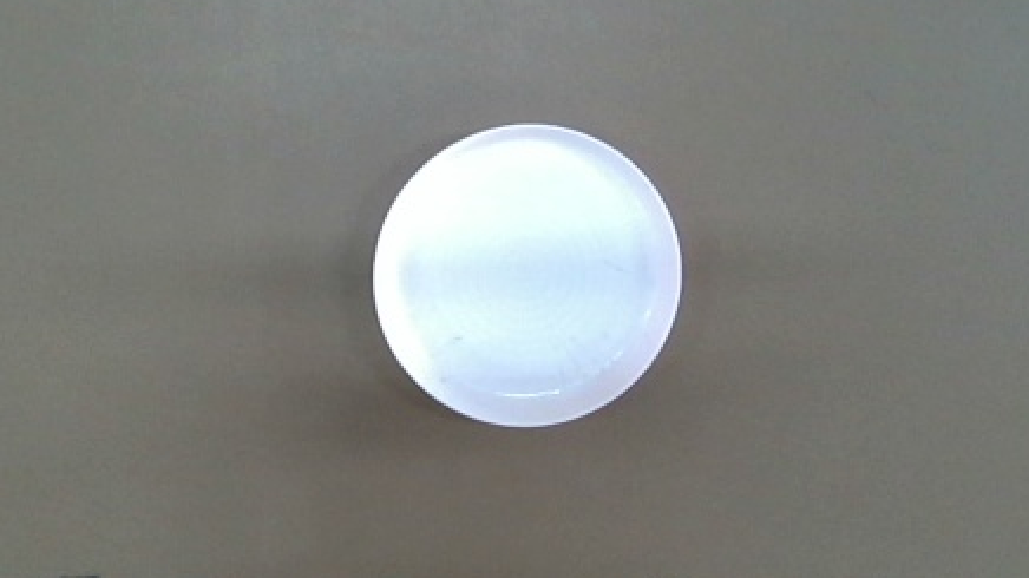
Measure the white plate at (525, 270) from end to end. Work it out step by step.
Real span ≈ 18.7 cm
Edges: (374, 276), (680, 276)
Apparent span = 680 − 374 = 306 px
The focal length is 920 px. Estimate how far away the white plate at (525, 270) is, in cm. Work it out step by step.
Distance = focal length × real span / apparent span = 920 × 18.7 / 306 = 56.2 cm
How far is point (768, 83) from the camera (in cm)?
54.5
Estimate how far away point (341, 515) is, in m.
0.594
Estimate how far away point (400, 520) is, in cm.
59.5
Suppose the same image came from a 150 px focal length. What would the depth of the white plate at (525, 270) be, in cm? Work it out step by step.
Distance = focal length × real span / apparent span = 150 × 18.7 / 306 = 9.2 cm
